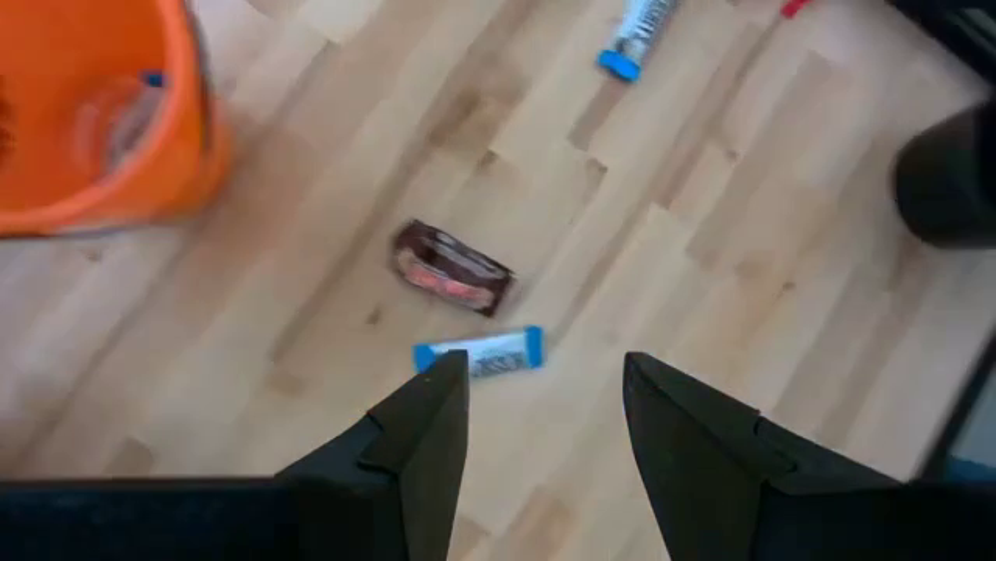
Tell me the along-axis distance from the gripper's tips to the orange basket @ 115,142.
[1] 135 millimetres
[2] 253 millimetres

[2] 253 millimetres

lateral/vertical alignment correction for the orange basket @ 115,142
[1] left: 273 millimetres / down: 31 millimetres
[2] left: 273 millimetres / up: 31 millimetres
[3] right: 273 millimetres / down: 31 millimetres
[4] right: 273 millimetres / up: 31 millimetres

[2] left: 273 millimetres / up: 31 millimetres

